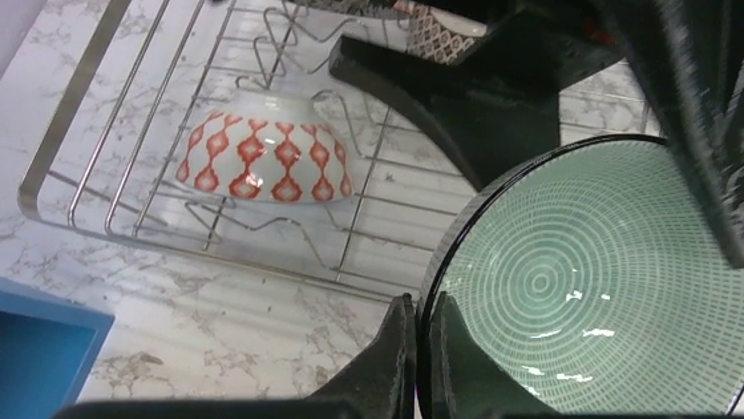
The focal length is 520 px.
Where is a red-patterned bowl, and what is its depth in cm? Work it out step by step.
Position in the image: (261, 148)
Edge pixels: (187, 138), (346, 156)
Size in pixels = √((346 - 187)² + (156 - 138)²) = 160 px
Actual size ≈ 9.5 cm
Distance from the camera = focal length · actual size / size in pixels = 520 · 9.5 / 160 = 30.9 cm
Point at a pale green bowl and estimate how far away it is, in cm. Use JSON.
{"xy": [586, 273], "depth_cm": 17.4}
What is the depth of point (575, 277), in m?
0.175
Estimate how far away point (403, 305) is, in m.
0.133
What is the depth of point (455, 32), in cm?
36.6
